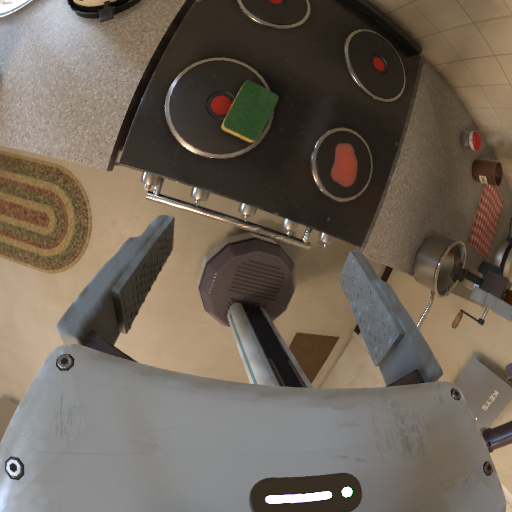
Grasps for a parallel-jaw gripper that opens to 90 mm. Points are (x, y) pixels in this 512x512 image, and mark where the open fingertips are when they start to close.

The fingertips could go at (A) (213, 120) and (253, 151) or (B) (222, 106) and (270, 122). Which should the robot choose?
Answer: B

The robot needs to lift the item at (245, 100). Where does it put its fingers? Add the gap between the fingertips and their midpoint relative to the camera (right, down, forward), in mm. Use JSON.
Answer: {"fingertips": [[226, 102], [269, 123]], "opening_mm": 86, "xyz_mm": [-13, -247, 386]}

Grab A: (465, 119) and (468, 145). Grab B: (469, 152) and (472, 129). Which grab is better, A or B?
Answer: B

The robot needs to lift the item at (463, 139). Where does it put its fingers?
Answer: [[469, 127], [471, 152]]

